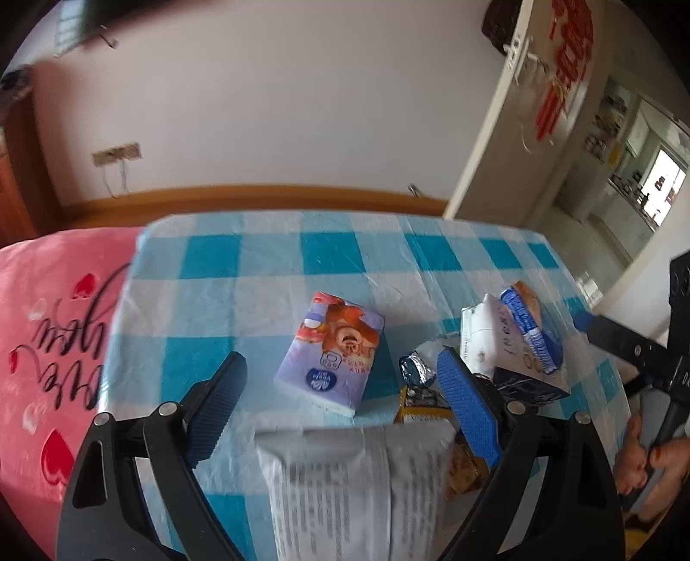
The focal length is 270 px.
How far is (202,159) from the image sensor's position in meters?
1.084

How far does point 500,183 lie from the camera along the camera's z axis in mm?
1000

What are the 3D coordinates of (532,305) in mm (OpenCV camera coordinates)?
(133, 17, 148)

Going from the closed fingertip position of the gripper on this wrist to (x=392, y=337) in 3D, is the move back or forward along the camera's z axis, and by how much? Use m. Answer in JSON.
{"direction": "forward", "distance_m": 0.073}

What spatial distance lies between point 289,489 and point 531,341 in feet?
0.546

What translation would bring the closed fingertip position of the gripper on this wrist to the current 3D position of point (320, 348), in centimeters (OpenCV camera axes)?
(-1.2, 0.6, 2.9)

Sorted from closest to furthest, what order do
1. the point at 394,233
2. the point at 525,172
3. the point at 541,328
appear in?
the point at 541,328 < the point at 394,233 < the point at 525,172

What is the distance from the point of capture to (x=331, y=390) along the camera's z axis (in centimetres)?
14.3

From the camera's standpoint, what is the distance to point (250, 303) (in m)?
0.202

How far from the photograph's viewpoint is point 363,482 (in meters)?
0.093

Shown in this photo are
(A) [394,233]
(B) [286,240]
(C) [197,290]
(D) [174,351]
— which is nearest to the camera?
(D) [174,351]

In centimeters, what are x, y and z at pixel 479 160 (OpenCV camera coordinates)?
(52.9, -46.2, 83.8)

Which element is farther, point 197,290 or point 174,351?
point 197,290

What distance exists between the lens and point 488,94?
0.942 meters

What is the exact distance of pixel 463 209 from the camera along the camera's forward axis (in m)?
1.035

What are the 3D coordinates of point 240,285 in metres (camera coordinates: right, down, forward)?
(-0.083, 0.003, 0.210)

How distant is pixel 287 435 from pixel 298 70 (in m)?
1.218

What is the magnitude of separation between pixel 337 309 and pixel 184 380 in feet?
0.393

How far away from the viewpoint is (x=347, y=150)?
3.891 ft

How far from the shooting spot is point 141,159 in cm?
97.7

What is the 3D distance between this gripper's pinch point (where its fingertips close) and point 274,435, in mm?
53

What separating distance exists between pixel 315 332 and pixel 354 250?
0.381 feet

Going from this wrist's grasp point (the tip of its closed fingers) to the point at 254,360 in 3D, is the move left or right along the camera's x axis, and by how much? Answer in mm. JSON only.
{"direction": "left", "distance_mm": 60}

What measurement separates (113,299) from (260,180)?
1.113 metres

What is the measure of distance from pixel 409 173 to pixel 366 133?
34.4cm

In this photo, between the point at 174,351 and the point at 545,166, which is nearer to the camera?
the point at 174,351

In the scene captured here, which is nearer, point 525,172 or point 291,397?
point 291,397
